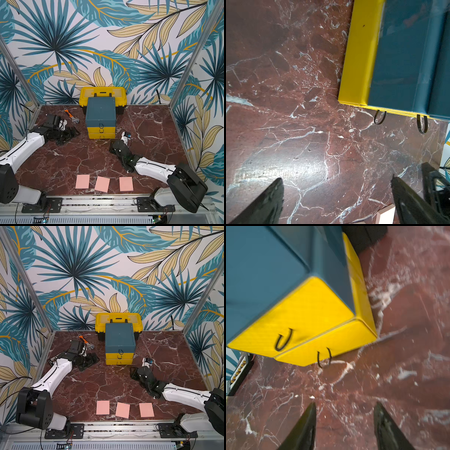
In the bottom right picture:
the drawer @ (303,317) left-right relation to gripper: left
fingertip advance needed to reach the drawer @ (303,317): 3 inches
